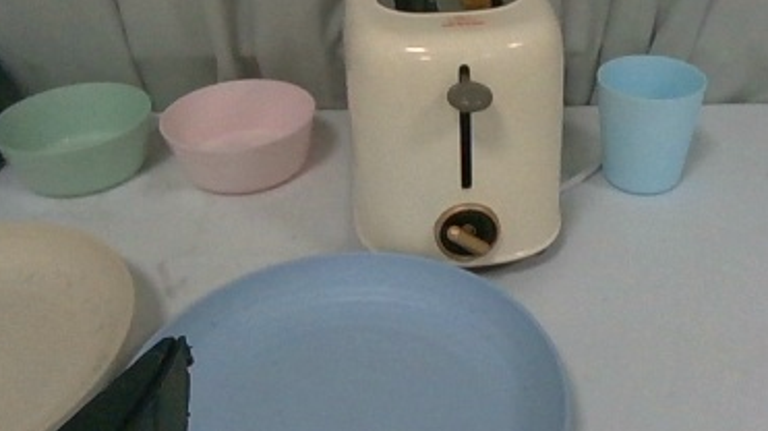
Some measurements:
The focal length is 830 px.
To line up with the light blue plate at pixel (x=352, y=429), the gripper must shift left.
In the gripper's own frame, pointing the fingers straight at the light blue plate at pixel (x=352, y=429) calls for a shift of 1.8 in to the left and 10.1 in down.
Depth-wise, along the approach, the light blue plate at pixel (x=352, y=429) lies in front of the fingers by 8.4 in.
